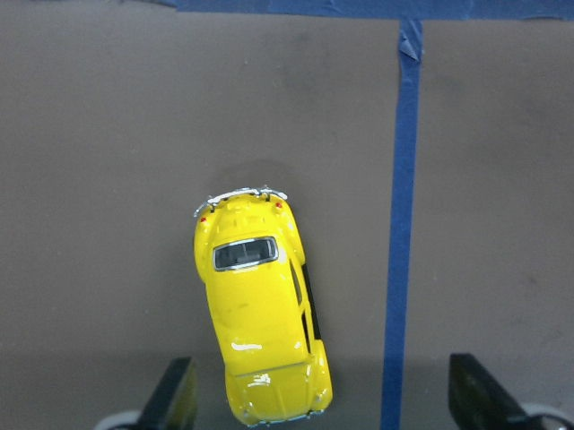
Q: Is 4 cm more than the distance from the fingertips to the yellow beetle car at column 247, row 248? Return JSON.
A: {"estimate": false}
